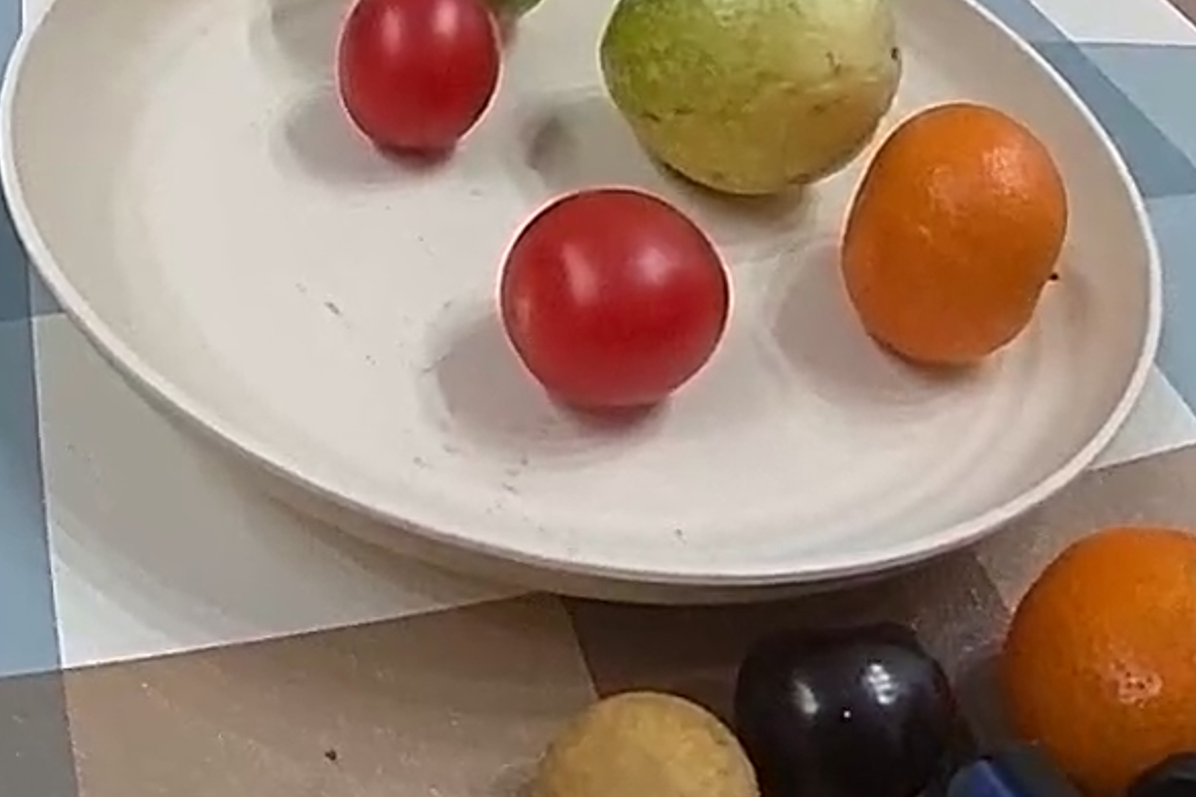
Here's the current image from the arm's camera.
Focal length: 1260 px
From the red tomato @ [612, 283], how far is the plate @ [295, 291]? 6.1 centimetres
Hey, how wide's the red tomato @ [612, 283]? 3.4 centimetres
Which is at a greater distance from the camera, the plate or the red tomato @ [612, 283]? the plate
